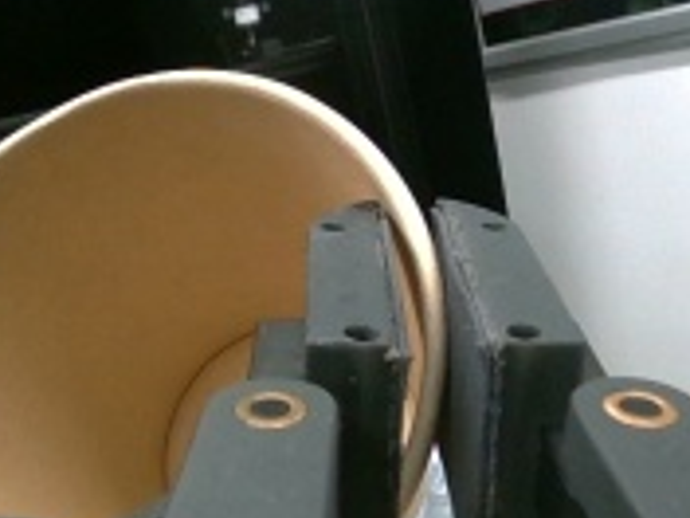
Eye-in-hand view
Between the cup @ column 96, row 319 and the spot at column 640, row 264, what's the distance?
Roughly 159 centimetres
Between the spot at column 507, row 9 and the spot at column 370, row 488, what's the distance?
Roughly 167 centimetres
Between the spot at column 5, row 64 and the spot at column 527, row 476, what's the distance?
Roughly 129 centimetres
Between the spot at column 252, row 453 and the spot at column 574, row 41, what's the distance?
Roughly 161 centimetres
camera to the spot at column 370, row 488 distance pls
Roughly 8 centimetres
